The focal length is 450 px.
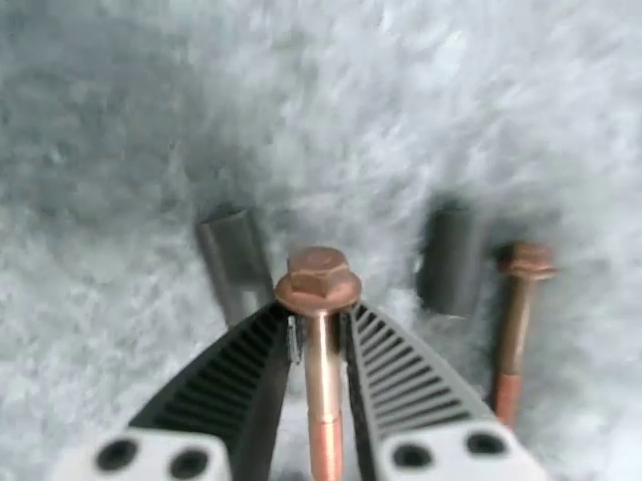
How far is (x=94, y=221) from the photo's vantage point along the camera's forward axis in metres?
0.136

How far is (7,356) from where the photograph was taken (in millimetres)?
135

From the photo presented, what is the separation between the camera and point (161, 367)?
0.145m

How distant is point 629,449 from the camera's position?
190 millimetres

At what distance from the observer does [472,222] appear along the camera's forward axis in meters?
0.158

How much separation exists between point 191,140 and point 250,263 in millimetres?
42

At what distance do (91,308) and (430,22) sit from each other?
14.1 cm

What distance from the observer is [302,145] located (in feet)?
0.479

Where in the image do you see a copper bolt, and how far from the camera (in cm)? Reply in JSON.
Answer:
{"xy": [318, 281], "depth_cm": 11.3}

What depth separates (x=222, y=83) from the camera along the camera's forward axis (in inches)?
5.46

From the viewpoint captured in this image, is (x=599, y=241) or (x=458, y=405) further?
(x=599, y=241)

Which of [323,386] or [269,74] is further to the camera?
[269,74]

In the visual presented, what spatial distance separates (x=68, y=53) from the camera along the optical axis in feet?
0.425

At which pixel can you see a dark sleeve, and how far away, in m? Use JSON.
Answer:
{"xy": [234, 258], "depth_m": 0.134}

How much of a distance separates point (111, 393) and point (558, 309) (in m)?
0.161

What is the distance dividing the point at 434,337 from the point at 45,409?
13.0 cm

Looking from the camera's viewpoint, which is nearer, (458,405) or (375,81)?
(458,405)

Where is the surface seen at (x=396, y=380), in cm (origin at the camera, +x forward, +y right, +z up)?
(9.6, 1.6, -2.9)

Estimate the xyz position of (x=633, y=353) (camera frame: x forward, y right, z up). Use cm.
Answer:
(18.4, 12.8, -4.5)
